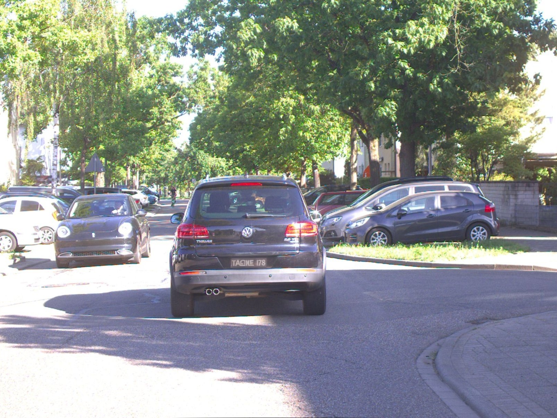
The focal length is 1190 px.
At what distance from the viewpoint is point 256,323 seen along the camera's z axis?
13.4 m

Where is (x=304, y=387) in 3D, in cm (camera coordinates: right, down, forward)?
(21, 140, 946)

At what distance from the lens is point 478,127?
39829 mm

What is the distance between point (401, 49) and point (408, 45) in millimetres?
248

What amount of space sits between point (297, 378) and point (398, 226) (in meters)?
20.9

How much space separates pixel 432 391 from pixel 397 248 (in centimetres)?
1933

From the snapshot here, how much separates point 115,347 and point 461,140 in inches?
1454

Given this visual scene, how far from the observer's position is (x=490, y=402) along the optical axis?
28.0 feet

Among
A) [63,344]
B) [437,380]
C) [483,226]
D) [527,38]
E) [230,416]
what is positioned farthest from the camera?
[527,38]

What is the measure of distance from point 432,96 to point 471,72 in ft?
13.9

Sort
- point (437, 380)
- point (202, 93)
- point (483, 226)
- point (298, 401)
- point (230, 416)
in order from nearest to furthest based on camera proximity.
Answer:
point (230, 416) → point (298, 401) → point (437, 380) → point (483, 226) → point (202, 93)

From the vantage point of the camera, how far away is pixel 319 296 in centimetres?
1346

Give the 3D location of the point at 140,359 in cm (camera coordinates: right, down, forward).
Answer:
(-125, 135, 1077)

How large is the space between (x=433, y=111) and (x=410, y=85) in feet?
9.23

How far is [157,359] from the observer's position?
10801mm

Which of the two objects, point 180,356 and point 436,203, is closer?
point 180,356

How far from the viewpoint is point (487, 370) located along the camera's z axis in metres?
10.1

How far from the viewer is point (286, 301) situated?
13676 millimetres

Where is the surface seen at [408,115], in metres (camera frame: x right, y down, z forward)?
(4.03, -2.89, 37.02)

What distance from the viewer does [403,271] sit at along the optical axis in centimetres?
2228

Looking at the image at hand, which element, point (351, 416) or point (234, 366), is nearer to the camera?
point (351, 416)

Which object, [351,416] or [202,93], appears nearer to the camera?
[351,416]

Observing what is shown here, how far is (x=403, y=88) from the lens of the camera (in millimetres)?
36041
